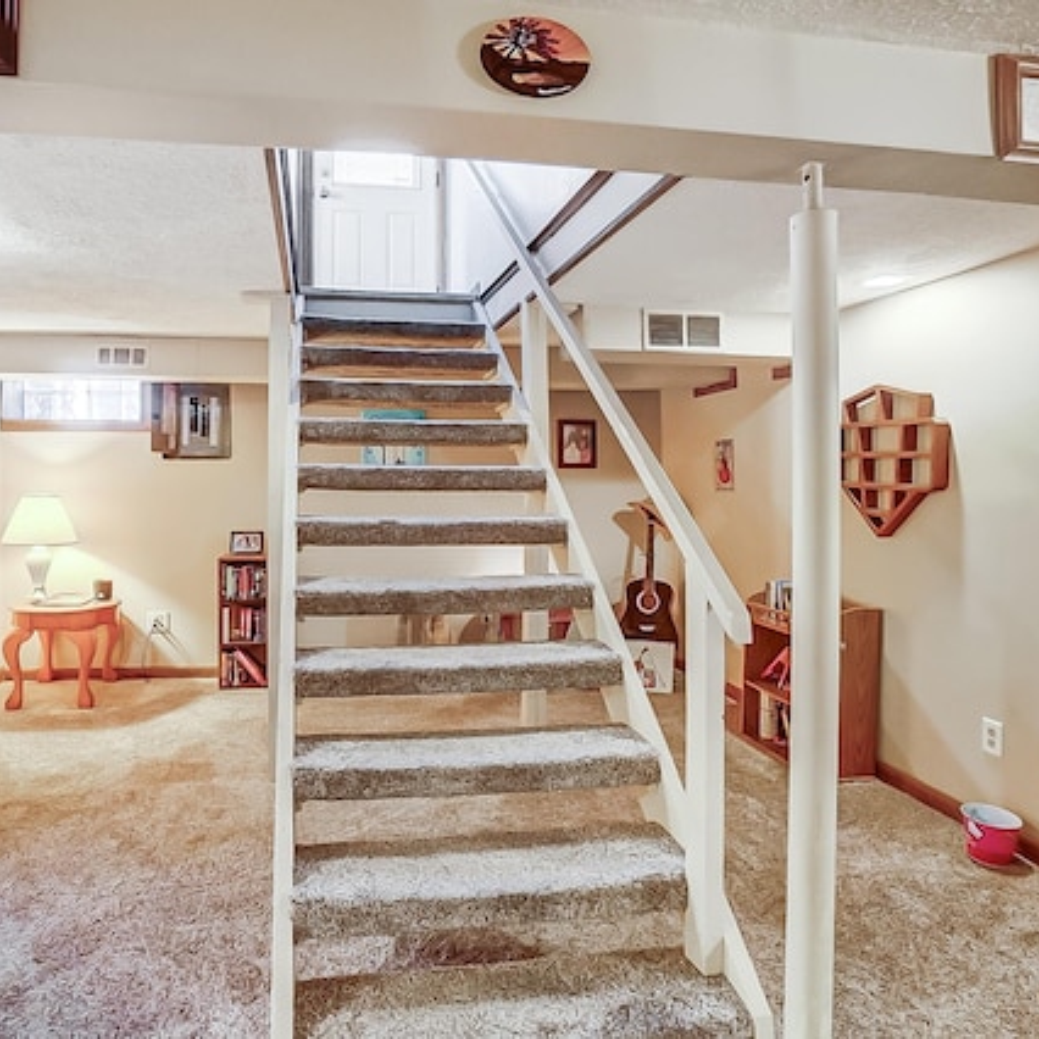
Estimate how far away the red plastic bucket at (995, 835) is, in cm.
253.3
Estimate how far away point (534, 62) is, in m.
1.336
